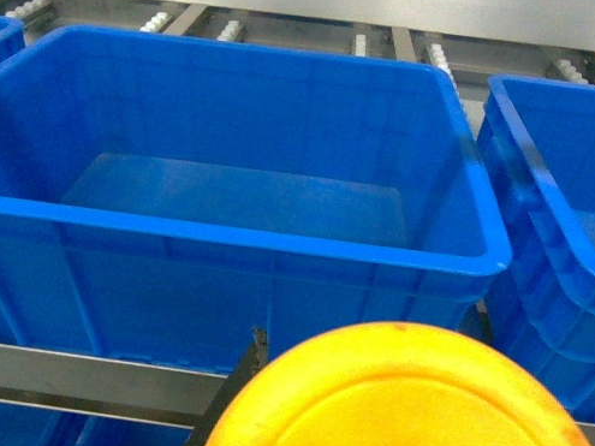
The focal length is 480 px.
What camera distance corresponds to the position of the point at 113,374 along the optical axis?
1.241 feet

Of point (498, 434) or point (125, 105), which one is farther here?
point (125, 105)

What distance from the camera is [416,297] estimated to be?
0.301 meters

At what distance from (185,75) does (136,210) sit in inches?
6.41

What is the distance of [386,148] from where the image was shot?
583 millimetres

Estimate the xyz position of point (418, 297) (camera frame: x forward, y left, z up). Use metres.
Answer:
(0.301, -0.076, -0.047)

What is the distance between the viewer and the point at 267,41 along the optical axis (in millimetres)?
1109

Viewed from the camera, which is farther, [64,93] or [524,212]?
[64,93]

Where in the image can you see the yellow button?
(406, 430)

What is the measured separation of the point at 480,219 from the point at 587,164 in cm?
34.2

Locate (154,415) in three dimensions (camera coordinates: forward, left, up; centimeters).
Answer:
(40.6, 12.3, -16.6)

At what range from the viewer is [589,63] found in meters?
1.075

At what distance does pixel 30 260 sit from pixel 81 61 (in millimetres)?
318

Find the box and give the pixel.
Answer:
(263,224)

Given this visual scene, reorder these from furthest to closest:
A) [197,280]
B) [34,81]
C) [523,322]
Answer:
[34,81], [523,322], [197,280]

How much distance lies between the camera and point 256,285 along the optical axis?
30.9 centimetres

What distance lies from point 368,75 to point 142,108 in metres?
0.267

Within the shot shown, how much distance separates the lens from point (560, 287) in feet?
1.076

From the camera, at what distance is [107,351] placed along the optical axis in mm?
384
